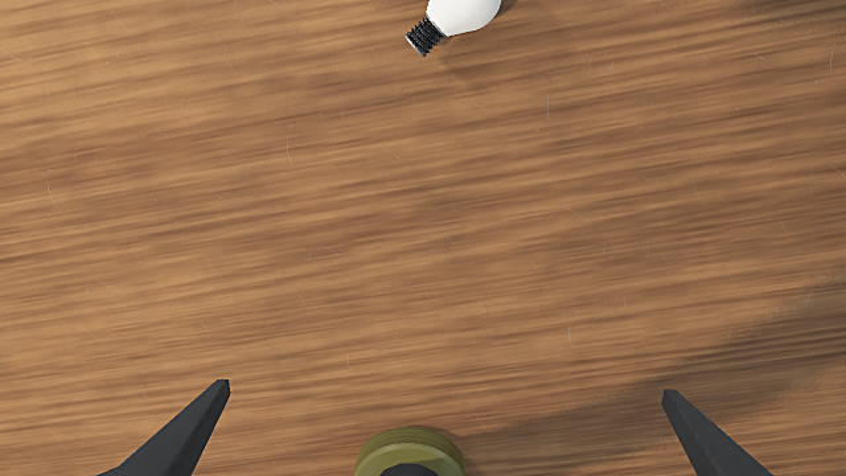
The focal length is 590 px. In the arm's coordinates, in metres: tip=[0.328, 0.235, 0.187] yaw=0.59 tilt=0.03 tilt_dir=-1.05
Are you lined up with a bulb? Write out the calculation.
Bulb: at (450, 21)
Going straight down, the gripper lands at: (441, 115)
Gap right in the picture: about 0.003 m
Gap up in the picture: about 0.055 m
Picture right, in the arm's axes = (cos(yaw), sin(yaw)) = (cos(0.59), sin(0.59)) = (0.831, 0.556)
Picture up, in the arm's axes = (-sin(yaw), cos(yaw)) = (-0.556, 0.831)
Move = gap right * picture right + gap up * picture up = 0.003 * (0.831, 0.556) + 0.055 * (-0.556, 0.831) = (-0.028, 0.047) m
Target = tip + move = (0.328, 0.235) + (-0.028, 0.047) = (0.300, 0.282) m
Length of the move = sqrt((-0.028)^2 + 0.047^2) = 0.055 m
Lined up (within 0.02 m)? 0.055 >= 0.02, so no
